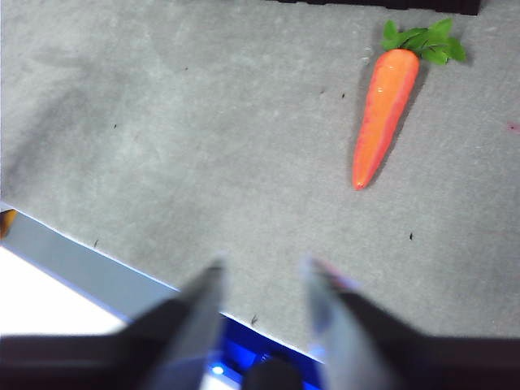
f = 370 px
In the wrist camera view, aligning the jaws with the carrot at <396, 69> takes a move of 122 mm to the right and 56 mm up.
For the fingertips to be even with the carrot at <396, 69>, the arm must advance 248 mm.
